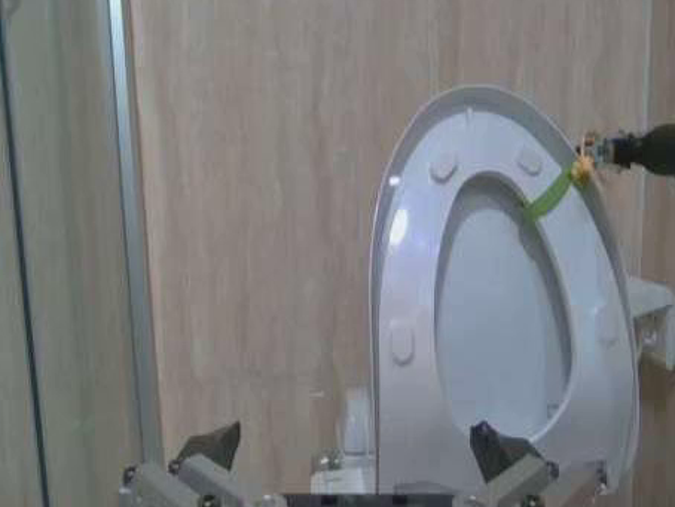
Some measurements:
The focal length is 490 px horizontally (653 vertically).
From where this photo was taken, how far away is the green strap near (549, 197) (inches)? approximately 28.4 inches
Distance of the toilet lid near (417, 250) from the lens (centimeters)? approximately 70.5 centimeters
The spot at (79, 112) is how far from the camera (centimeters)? approximately 84.4 centimeters
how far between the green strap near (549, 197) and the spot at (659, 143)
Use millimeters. approximately 152 millimeters
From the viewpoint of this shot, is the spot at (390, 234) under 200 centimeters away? yep
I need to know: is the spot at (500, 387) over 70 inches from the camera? nope
